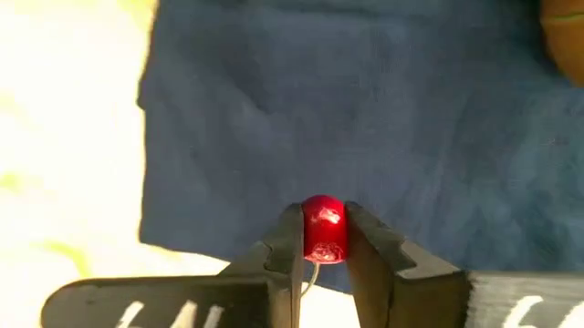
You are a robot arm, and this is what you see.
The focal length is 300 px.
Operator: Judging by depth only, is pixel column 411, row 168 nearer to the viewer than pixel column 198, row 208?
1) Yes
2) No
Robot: 1)
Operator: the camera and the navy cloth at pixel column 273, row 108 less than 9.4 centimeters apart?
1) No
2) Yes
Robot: 1)
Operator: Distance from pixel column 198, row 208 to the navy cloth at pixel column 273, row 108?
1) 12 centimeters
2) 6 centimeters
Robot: 2)
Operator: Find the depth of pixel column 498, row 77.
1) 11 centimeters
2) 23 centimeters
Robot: 1)
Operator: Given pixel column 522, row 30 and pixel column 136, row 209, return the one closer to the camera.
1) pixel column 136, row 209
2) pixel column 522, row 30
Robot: 2)
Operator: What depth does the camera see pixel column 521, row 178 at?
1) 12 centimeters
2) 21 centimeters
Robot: 1)
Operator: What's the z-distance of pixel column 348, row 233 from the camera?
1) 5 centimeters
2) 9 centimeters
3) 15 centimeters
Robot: 2)
